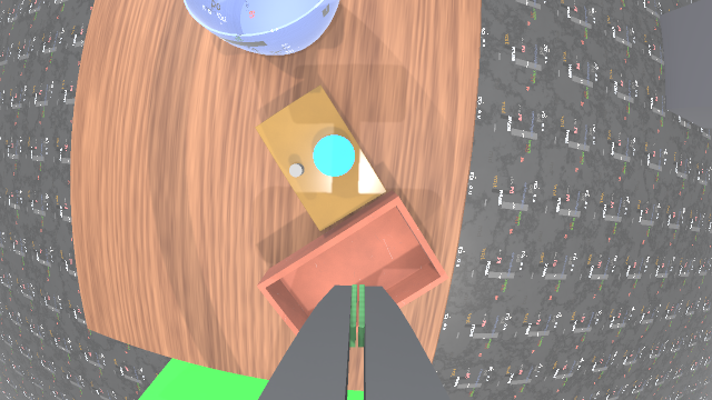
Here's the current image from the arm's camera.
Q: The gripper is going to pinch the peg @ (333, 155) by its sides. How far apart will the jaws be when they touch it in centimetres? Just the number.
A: 3.6
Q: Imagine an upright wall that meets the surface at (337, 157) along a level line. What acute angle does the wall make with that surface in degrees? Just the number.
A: 90
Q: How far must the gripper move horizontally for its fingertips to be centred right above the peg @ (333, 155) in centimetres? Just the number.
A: 5.6
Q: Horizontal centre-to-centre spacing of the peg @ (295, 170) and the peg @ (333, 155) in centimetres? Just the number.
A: 3.6
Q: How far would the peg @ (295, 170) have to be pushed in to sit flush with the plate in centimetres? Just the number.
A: 1.4
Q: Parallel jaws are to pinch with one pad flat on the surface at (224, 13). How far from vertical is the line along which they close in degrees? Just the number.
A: 77
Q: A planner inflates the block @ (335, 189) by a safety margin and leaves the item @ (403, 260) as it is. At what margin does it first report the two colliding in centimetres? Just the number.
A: 0.6
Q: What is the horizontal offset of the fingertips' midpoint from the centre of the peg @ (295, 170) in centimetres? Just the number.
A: 6.6
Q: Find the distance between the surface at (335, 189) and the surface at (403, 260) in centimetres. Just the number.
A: 10.6
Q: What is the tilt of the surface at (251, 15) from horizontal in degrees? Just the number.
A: 0
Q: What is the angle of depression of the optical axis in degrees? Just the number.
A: 82
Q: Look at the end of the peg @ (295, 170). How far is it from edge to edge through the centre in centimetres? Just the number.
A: 1.1
